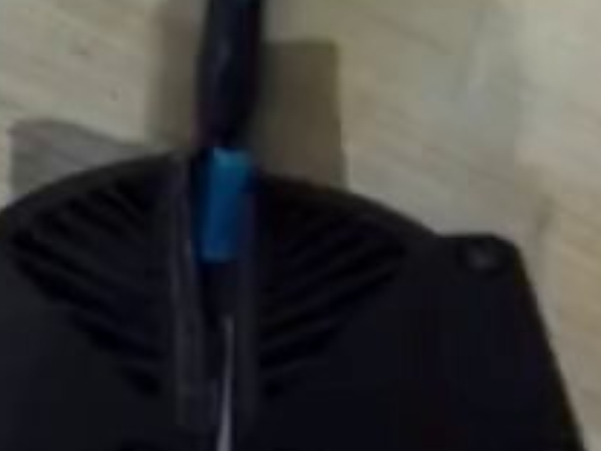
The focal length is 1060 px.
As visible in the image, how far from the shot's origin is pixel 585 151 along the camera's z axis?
21.6 cm

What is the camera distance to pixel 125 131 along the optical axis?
8.01 inches

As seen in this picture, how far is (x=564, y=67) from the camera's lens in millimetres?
209

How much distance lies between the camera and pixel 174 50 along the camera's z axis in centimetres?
19.8

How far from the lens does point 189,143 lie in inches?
8.10
